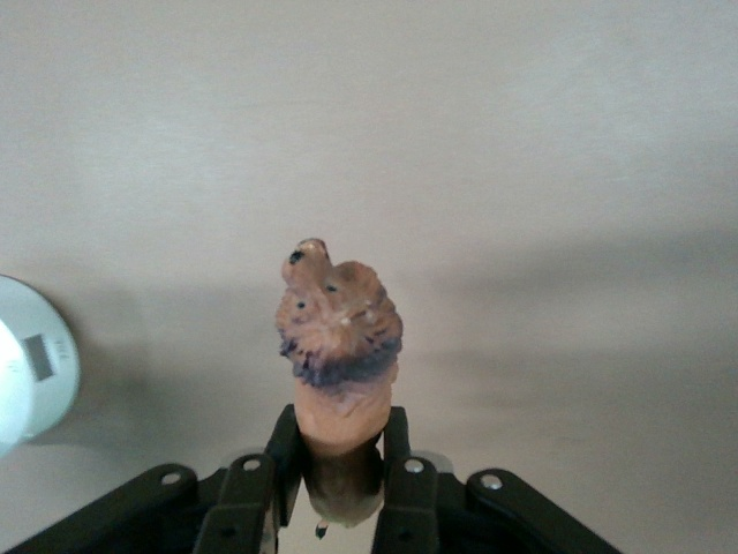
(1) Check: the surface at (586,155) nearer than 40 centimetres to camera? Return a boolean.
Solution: true
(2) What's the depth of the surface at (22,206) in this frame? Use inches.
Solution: That's 11.0 inches.
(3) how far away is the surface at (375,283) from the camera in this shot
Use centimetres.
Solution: Roughly 11.6 centimetres from the viewpoint.
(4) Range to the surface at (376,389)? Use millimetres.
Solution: It's about 122 millimetres away.
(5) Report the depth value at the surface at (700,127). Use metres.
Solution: Somewhere near 0.234 metres.
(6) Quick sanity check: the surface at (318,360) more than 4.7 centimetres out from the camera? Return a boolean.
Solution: true
